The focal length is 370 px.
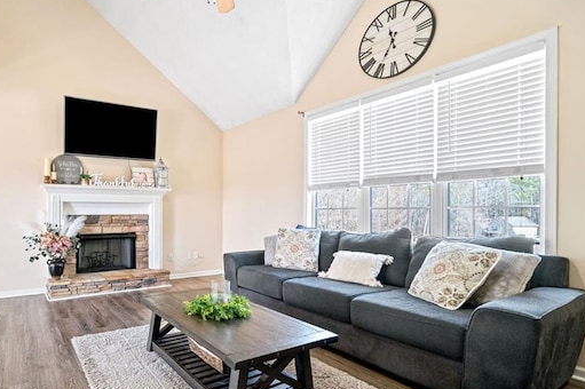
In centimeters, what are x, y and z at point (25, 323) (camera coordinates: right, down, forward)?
(-261, 126, 354)

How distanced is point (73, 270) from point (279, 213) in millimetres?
2958

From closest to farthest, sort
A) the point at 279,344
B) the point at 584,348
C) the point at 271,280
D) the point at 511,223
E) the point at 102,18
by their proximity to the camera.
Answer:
the point at 279,344, the point at 584,348, the point at 511,223, the point at 271,280, the point at 102,18

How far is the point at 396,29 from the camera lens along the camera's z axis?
12.2 feet

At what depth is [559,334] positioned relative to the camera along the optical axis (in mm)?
1986

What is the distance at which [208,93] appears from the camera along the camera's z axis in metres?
5.82

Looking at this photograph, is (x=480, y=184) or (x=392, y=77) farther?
(x=392, y=77)

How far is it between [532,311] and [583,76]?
1.70 m

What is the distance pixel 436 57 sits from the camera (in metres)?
3.38

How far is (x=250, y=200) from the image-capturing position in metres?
5.90

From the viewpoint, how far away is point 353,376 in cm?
247

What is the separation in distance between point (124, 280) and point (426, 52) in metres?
4.54

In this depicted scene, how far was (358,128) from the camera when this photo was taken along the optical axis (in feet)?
13.7

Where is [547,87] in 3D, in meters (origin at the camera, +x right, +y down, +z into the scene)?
(1.80, -0.76, 2.73)

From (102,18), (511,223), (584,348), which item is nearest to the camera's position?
(584,348)

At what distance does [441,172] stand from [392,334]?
1.62 meters

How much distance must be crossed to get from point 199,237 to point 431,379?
188 inches

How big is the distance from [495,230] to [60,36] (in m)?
5.81

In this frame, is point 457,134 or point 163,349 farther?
point 457,134

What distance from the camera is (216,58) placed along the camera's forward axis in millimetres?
5076

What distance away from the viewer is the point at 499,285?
2.44 metres

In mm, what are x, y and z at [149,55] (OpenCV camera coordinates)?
(-2212, -2144, 5710)
